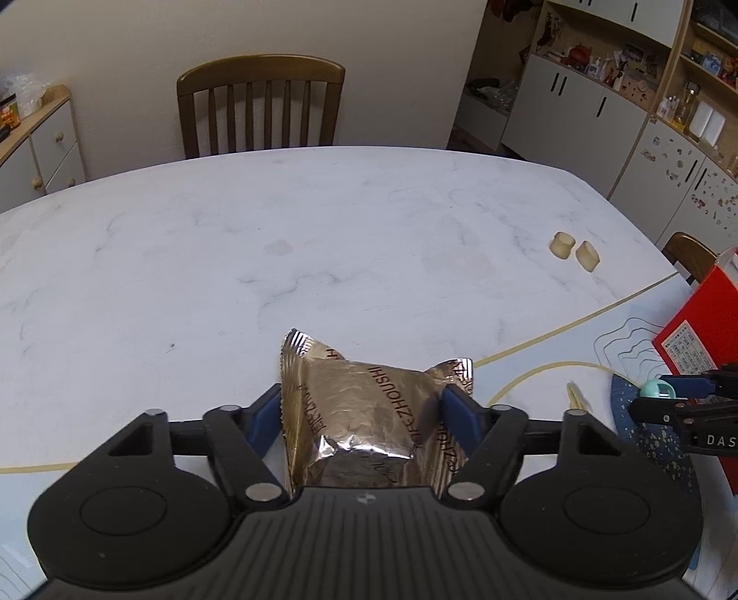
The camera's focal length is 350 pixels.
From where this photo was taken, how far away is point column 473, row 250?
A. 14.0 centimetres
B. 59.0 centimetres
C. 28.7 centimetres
C

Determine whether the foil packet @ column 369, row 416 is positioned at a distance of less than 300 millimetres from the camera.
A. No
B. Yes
B

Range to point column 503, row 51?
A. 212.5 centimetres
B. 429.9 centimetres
A

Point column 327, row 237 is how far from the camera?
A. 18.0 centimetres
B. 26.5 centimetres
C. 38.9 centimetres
B

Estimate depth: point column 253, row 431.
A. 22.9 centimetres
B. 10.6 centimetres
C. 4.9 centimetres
B

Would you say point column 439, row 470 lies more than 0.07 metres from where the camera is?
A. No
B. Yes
B

